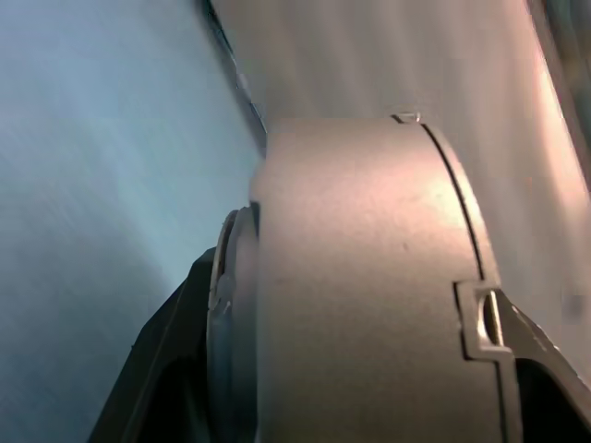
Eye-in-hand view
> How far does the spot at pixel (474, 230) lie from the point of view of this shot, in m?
0.064
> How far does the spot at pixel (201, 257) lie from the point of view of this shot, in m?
0.082
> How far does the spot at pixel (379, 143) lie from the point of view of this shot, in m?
0.073
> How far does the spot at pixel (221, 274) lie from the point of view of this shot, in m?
0.069
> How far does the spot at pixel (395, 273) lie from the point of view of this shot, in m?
0.060
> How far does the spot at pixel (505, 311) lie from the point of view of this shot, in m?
0.069
